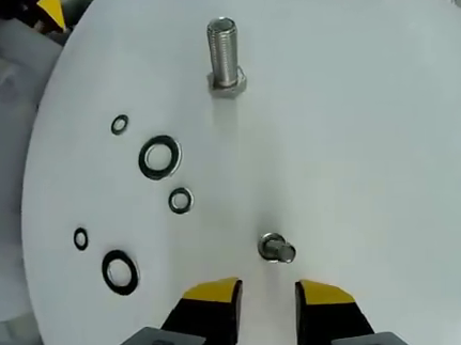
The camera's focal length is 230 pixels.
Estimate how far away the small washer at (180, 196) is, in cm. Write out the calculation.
Physical size ≈ 1.9 cm
Edge pixels: (180, 187), (180, 214)
Size in the image = 214 - 187 = 27 px
Distance = focal length * physical size / size in the image = 230 * 1.9 / 27 = 16.2 cm
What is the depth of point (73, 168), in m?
0.151
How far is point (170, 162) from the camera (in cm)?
15.7
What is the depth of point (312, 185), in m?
0.160
